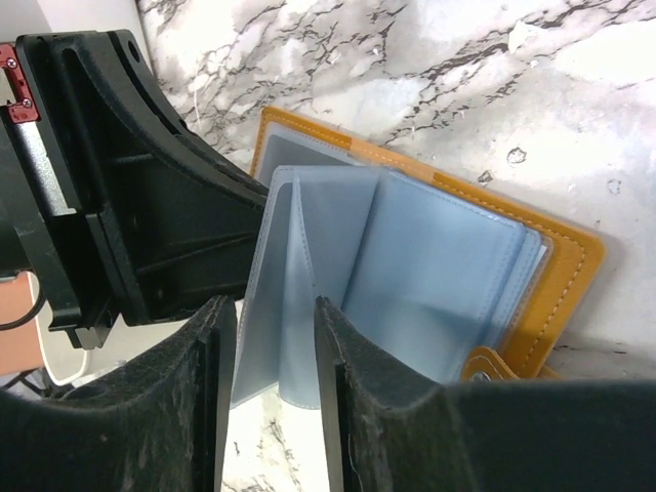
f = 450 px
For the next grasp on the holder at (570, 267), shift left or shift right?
Right.

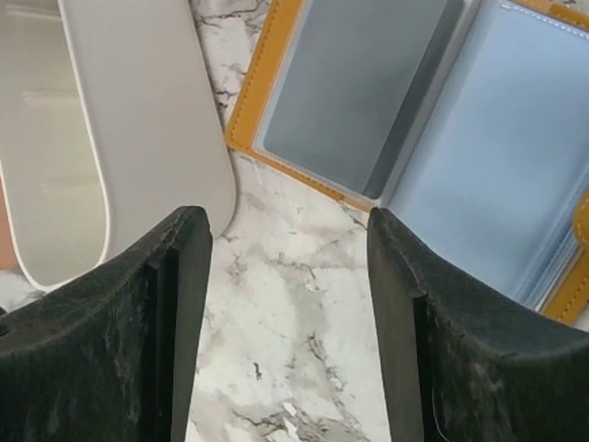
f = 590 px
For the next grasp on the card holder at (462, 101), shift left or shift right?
Right.

